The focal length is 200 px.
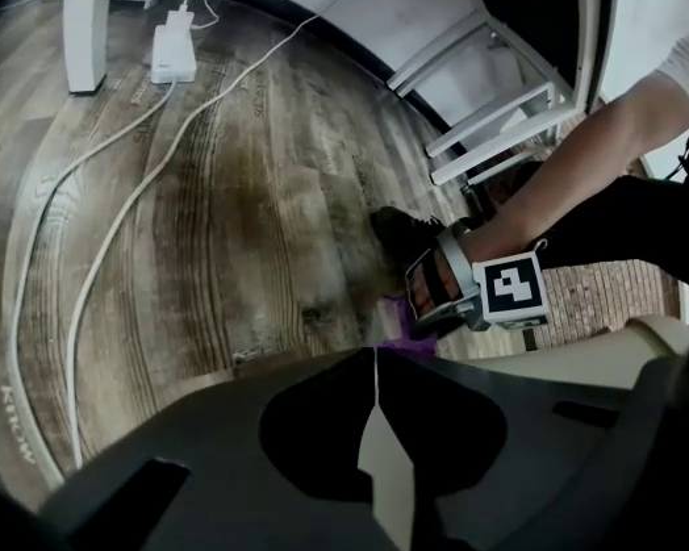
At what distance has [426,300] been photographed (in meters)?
0.234

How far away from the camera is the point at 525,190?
16.1 centimetres

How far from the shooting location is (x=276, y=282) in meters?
0.273

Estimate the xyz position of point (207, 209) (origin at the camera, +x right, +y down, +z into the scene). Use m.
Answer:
(-0.184, -0.082, 0.234)

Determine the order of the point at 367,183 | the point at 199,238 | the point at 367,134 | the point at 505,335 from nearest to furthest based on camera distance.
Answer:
the point at 199,238
the point at 367,183
the point at 367,134
the point at 505,335

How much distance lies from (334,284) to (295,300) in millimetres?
74

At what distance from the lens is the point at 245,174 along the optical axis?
10.84 inches

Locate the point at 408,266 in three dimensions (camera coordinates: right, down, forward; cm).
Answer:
(15.3, -2.1, 46.4)

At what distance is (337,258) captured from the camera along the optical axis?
347mm

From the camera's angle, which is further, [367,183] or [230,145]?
[367,183]

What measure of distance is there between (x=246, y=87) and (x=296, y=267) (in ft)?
1.316

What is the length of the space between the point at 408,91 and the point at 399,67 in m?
0.158

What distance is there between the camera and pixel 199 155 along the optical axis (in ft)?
0.767

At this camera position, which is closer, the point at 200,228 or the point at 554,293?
the point at 200,228

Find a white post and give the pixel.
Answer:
[86,16]

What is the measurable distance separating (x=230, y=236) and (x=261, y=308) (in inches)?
4.02

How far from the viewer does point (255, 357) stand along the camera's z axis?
0.234 meters

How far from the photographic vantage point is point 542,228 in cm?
15.5
